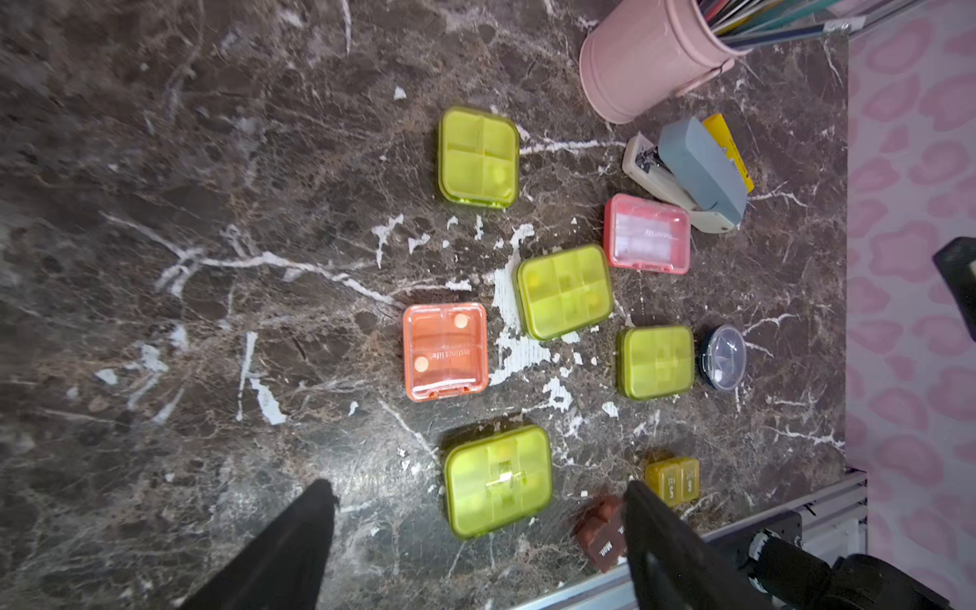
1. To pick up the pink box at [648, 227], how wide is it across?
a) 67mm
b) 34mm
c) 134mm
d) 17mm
a
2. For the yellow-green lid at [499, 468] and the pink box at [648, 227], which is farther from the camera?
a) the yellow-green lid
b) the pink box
b
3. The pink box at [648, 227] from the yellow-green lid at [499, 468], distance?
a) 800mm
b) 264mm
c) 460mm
b
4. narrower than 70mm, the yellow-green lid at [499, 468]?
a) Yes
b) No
b
